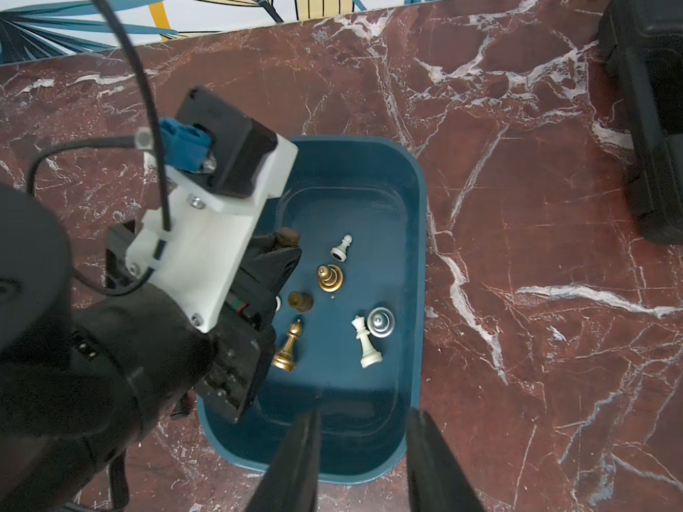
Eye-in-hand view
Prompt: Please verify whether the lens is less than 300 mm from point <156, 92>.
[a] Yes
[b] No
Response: [b] No

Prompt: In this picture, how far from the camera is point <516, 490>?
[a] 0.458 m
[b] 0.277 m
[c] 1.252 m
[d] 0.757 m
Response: [b] 0.277 m

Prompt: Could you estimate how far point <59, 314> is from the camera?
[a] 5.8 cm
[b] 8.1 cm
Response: [b] 8.1 cm

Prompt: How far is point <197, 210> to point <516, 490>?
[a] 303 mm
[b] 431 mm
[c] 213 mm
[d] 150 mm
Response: [a] 303 mm

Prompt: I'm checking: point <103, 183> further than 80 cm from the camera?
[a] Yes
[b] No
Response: [b] No

